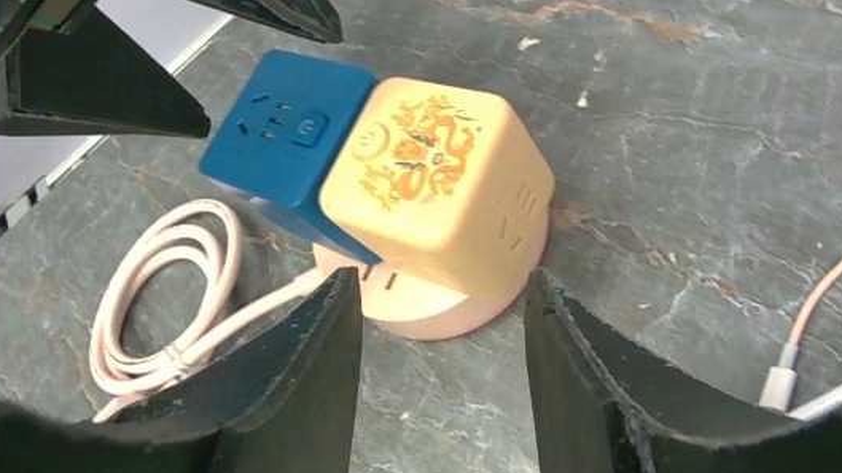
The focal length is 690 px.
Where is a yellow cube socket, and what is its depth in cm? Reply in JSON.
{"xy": [436, 188], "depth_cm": 21.4}
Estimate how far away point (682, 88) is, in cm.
29.4
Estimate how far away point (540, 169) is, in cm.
24.1
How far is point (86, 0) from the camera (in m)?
0.194
